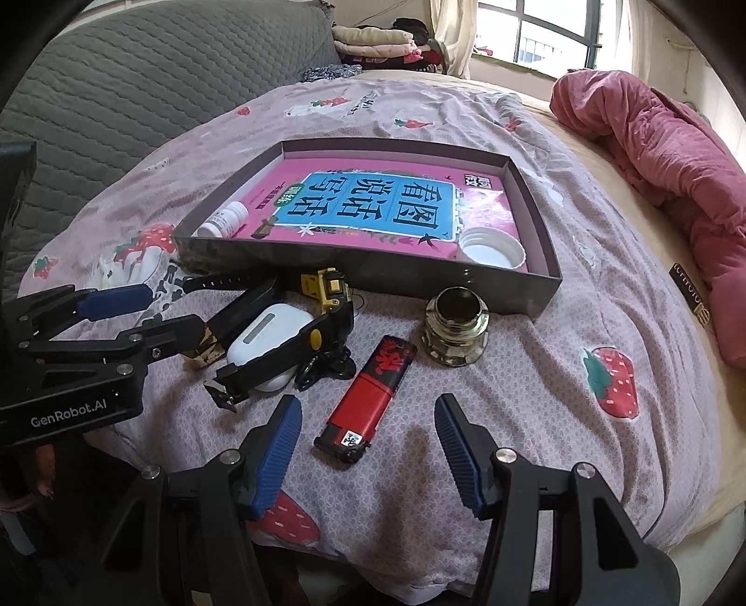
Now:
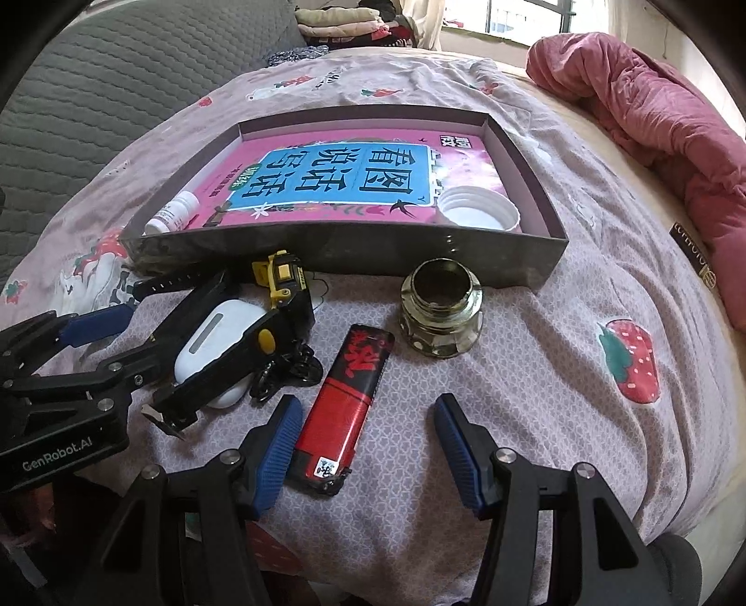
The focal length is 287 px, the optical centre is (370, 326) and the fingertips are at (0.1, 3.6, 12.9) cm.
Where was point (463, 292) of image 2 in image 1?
[474, 314]
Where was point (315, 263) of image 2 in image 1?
[354, 281]
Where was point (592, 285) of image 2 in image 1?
[583, 317]
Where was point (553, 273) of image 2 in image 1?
[549, 305]
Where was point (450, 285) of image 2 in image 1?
[465, 308]
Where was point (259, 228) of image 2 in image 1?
[305, 245]
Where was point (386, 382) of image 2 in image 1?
[406, 380]
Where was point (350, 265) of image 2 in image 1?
[383, 285]
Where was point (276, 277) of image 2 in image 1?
[327, 289]
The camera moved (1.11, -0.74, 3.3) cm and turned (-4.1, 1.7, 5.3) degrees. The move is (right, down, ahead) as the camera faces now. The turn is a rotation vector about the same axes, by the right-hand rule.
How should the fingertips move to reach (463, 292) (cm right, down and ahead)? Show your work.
Match in image 1: (474, 314)
Lens distortion: small
Corrected for the turn = (474, 314) rotated by (4.1, -1.7, -5.3) degrees = (463, 284)
Parallax in y = 284 - 292 = -8 px, too small to triangulate
Depth by eye ≈ 11.3 cm
Right of the camera ≈ 3.8 cm
Down from the camera ≈ -1.4 cm
From the fingertips = (right, down, depth) - fingertips = (3.8, -1.4, 11.3) - (0.1, 3.6, 12.9) = (3.7, -5.0, -1.6) cm
Between the fingers? no
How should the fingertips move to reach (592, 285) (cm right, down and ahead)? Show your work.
Match in image 1: (583, 317)
Lens distortion: large, but it has little effect on this depth
Corrected for the turn = (583, 317) rotated by (4.1, -1.7, -5.3) degrees = (569, 278)
Parallax in x = 569 - 592 = -23 px
Pixels from centre = 569 - 370 = 199 px
Depth = (focal length × move right - pixels from centre × move ahead) / parallax = (287 × 1.11 - 199 × 3.3) / (-23) = (318.57 - 656.7) / (-23) = -338.13 / (-23) = 14.7 cm
Right of the camera ≈ 14.8 cm
Down from the camera ≈ -2.7 cm
From the fingertips = (right, down, depth) - fingertips = (14.8, -2.7, 14.7) - (0.1, 3.6, 12.9) = (14.7, -6.3, 1.8) cm
Between the fingers? no
